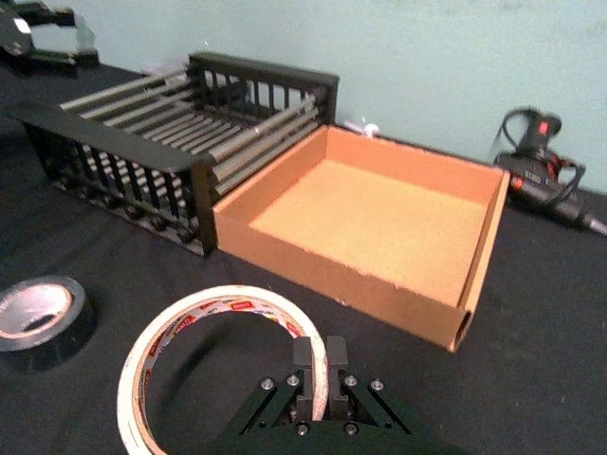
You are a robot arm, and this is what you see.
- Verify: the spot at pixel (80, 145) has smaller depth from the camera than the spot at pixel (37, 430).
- nope
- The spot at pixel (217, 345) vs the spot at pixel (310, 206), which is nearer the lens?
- the spot at pixel (217, 345)
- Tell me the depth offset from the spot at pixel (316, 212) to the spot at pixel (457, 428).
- approx. -157 mm
